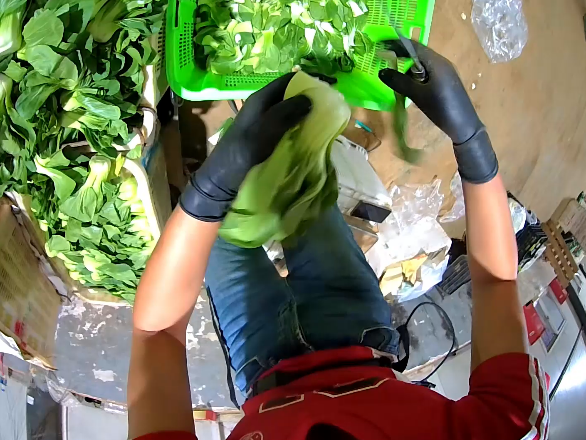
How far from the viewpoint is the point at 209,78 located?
0.618 metres

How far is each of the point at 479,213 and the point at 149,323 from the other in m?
0.398

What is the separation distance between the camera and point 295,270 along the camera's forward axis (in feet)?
1.707

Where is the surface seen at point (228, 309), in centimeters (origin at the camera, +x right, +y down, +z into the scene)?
(-13.1, 18.4, 48.9)

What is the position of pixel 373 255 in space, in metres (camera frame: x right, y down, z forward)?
(0.520, 0.232, 1.585)

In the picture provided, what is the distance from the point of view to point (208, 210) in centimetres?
23.0

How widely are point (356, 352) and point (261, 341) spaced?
6.19 inches

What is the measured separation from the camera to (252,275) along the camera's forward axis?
1.668ft

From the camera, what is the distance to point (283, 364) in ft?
1.111

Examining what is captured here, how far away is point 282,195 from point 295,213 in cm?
2.8

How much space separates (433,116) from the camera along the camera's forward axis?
0.217 meters

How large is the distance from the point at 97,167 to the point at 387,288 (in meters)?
1.688

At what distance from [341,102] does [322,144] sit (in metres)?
0.037

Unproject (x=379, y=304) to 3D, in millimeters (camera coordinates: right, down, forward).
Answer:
(162, 158, 443)

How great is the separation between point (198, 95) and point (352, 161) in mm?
638

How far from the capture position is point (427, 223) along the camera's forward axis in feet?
4.926

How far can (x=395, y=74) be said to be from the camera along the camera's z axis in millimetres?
202

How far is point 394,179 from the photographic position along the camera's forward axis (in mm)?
1331
